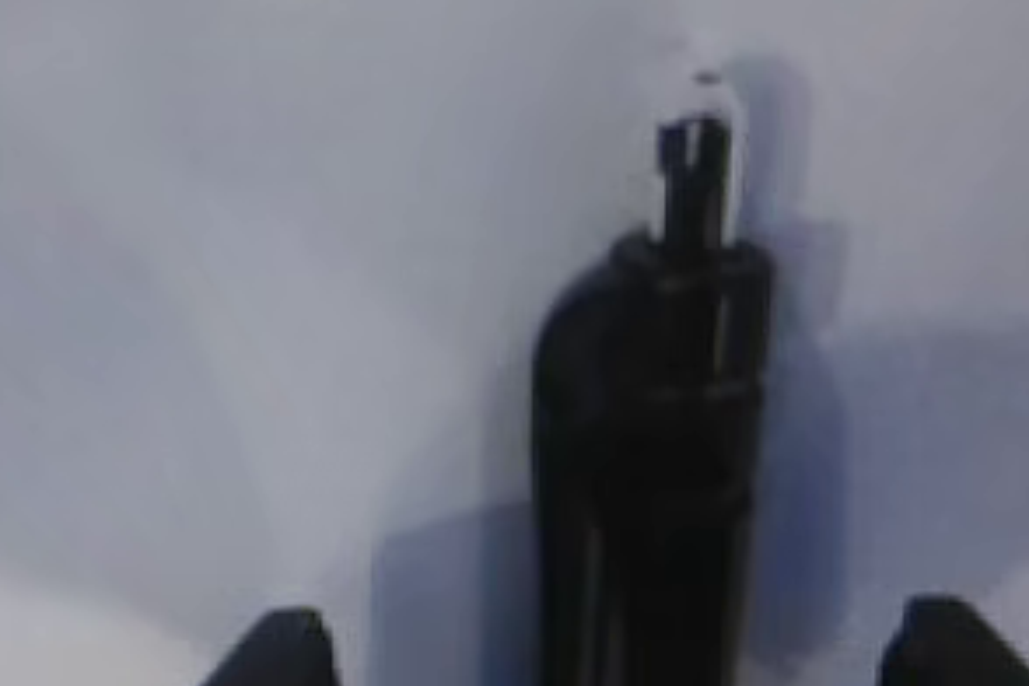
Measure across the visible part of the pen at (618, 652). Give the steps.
True span ~ 1.5 cm
Edges: (535, 645), (737, 663)
Span in the image = sqrt((737 - 535)**2 + (663 - 645)**2) = 203 px
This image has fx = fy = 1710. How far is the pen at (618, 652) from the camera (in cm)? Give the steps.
Distance = focal length * true span / span in the image = 1710 * 1.5 / 203 = 12.6 cm
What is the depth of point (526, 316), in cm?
12.3
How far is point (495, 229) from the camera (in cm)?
12.1
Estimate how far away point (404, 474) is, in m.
0.13
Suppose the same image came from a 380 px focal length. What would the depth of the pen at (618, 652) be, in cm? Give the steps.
Distance = focal length * true span / span in the image = 380 * 1.5 / 203 = 2.8 cm
